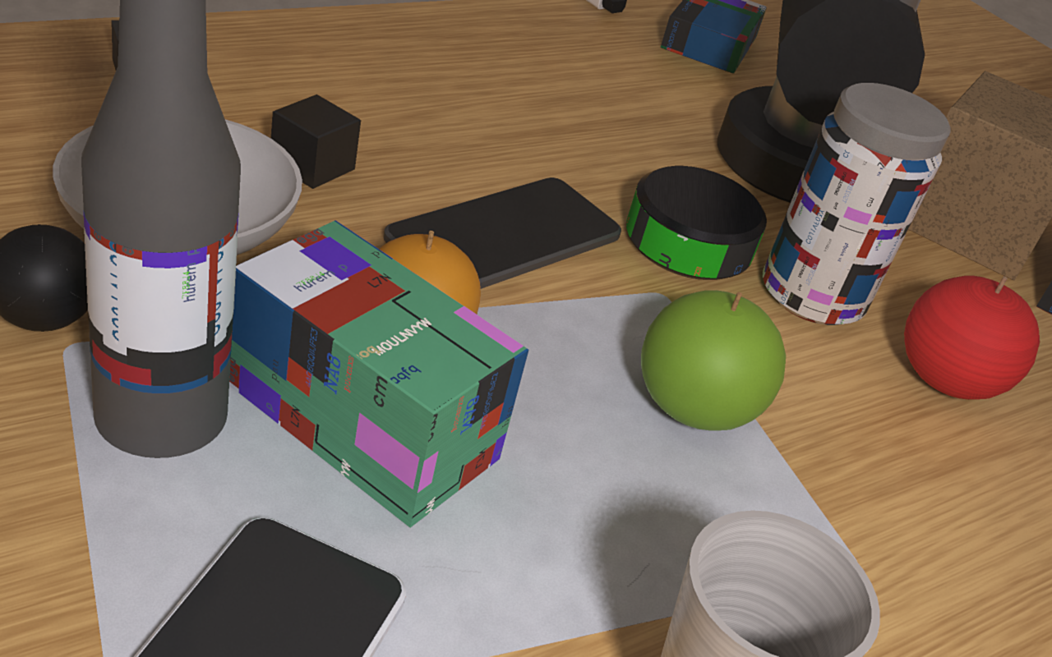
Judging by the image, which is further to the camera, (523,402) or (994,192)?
(994,192)

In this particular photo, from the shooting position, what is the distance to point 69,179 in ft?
2.04

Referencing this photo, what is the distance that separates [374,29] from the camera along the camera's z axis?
2.919 feet

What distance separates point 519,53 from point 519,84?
0.05 m

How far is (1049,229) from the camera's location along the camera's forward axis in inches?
33.82

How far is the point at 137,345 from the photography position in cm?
47.2

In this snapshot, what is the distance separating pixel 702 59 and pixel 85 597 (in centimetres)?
69.1

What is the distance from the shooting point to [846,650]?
15.72 inches

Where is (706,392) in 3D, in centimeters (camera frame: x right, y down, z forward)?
(8.9, 3.1, 56.2)

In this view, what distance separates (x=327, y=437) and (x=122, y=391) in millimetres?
91

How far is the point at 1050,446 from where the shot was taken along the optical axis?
653 millimetres

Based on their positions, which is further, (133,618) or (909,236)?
(909,236)

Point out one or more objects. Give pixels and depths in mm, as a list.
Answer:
- box [373, 368]: 481 mm

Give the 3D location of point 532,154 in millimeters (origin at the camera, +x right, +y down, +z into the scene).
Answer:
(4, -120, 790)

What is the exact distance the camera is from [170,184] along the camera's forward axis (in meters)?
0.43

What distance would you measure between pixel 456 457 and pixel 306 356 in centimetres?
8.0

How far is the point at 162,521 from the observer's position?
0.49 m
